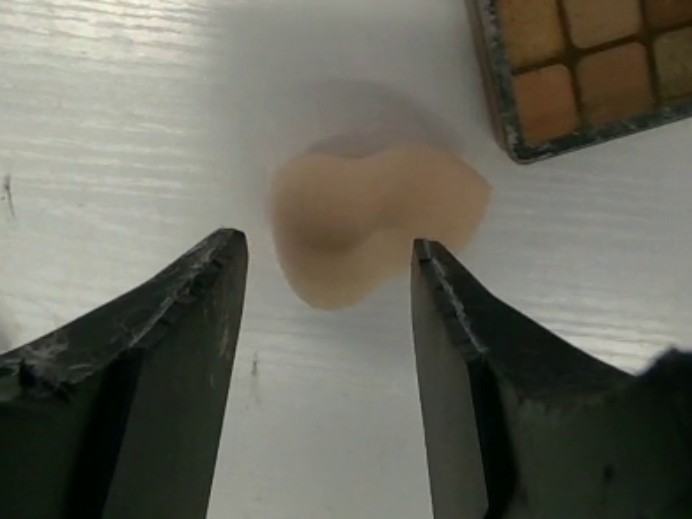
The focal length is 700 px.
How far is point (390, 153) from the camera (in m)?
0.184
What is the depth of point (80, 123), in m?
0.185
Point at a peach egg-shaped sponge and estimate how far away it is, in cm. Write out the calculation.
Location: (346, 215)
Endpoints: (279, 254), (462, 162)
Span in the image = √((462 − 279)² + (254 − 162)²) = 205 px
Real span ≈ 5.5 cm
Depth = focal length × real span / span in the image = 700 × 5.5 / 205 = 18.8 cm
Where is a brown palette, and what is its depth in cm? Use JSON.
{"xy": [661, 20], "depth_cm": 18.0}
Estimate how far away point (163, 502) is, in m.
0.092
